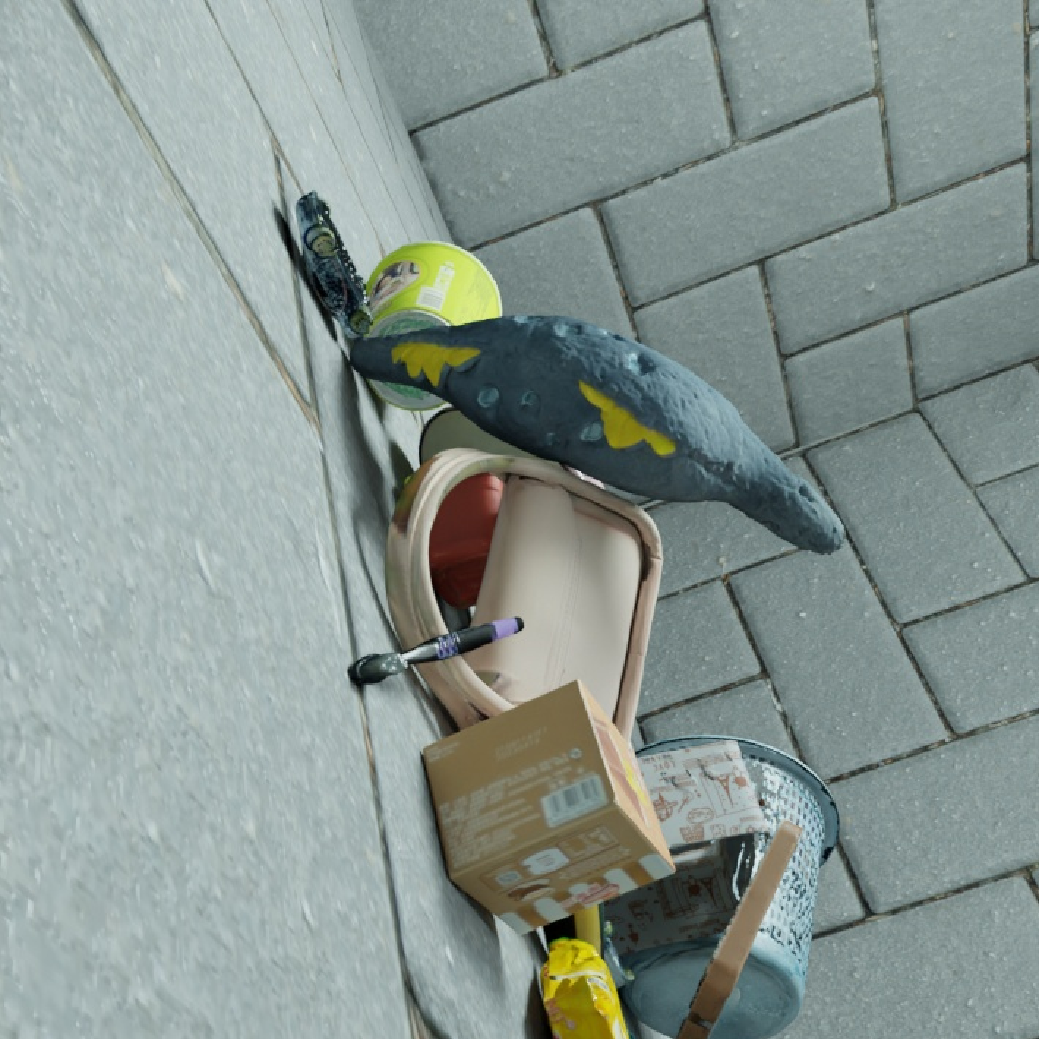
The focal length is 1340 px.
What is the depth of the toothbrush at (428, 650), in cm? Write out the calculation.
Edge pixels: (348, 676), (522, 619)
Physical size across the view: about 9.4 cm
Size in pixels = sqrt((522 - 348)^2 + (676 - 619)^2) = 183 px
Distance from the camera = focal length * physical size / size in pixels = 1340 * 9.4 / 183 = 68.8 cm
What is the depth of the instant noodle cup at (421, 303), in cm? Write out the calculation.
Edge pixels: (433, 241), (433, 411)
Physical size across the view: about 12.8 cm
Size in pixels = 411 - 241 = 170 px
Distance from the camera = focal length * physical size / size in pixels = 1340 * 12.8 / 170 = 100.9 cm
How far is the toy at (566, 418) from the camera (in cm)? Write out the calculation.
Edge pixels: (352, 343), (845, 540)
Physical size across the view: about 34.1 cm
Size in pixels = sqrt((845 - 352)^2 + (540 - 343)^2) = 531 px
Distance from the camera = focal length * physical size / size in pixels = 1340 * 34.1 / 531 = 86.1 cm
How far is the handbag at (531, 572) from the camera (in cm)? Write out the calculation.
Edge pixels: (461, 449), (461, 730)
Physical size across the view: about 17.2 cm
Size in pixels = 730 - 449 = 281 px
Distance from the camera = focal length * physical size / size in pixels = 1340 * 17.2 / 281 = 82.0 cm
